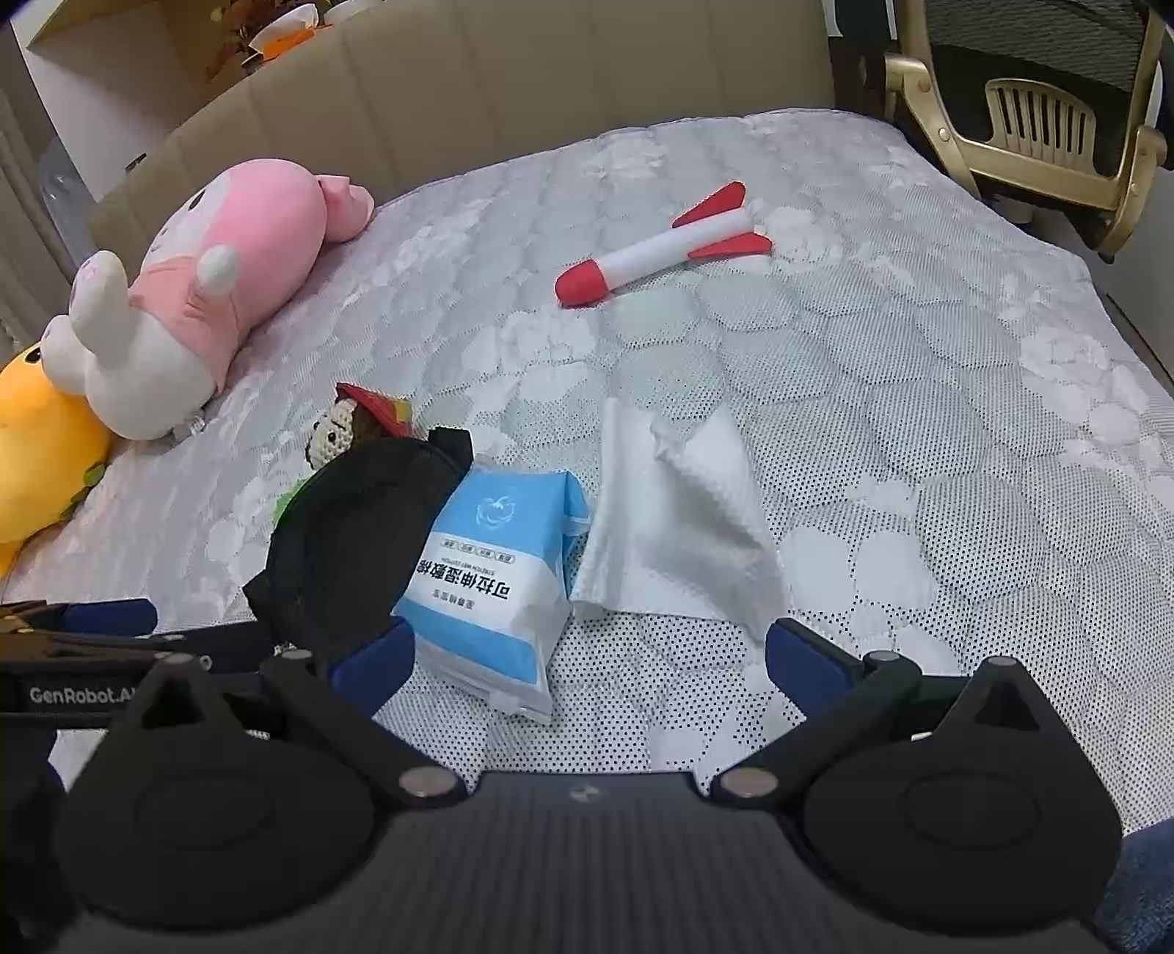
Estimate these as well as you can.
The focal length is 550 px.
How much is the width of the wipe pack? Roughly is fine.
About 7 cm
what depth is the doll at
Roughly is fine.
About 29 cm
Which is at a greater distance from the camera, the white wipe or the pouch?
The pouch
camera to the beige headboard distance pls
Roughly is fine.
About 63 cm
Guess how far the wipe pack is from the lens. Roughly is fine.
About 22 cm
